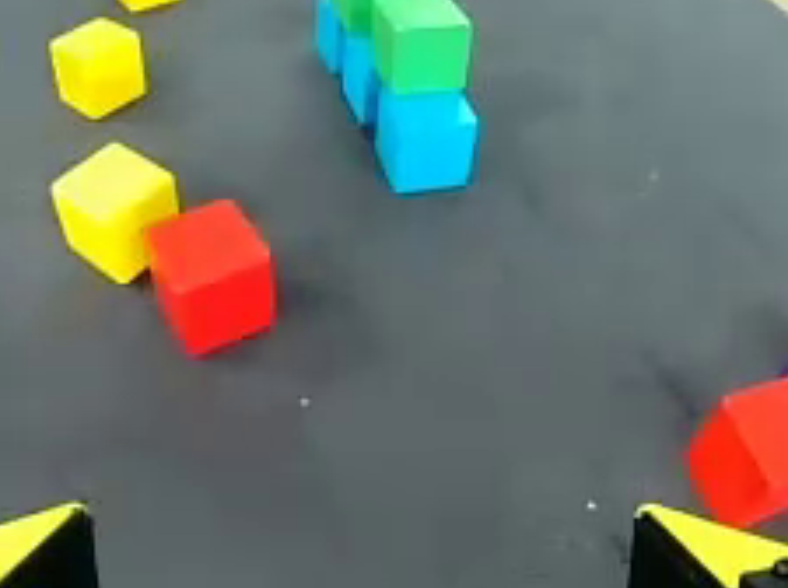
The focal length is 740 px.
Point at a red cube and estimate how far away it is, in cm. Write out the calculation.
Pixel: (208, 257)
Opposite edges: (188, 215), (240, 337)
Apparent size = sqrt((240 - 188)^2 + (337 - 215)^2) = 133 px
Real size ≈ 3.9 cm
Depth = focal length * real size / apparent size = 740 * 3.9 / 133 = 21.7 cm
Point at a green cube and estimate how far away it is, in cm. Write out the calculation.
Pixel: (425, 36)
Opposite edges: (376, 42), (471, 42)
Apparent size = 471 - 376 = 95 px
Real size ≈ 3.3 cm
Depth = focal length * real size / apparent size = 740 * 3.3 / 95 = 25.7 cm
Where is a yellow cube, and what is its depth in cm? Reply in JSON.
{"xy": [99, 57], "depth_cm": 28.5}
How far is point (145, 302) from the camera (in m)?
0.231
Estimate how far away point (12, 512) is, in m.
0.174
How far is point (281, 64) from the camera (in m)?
0.337
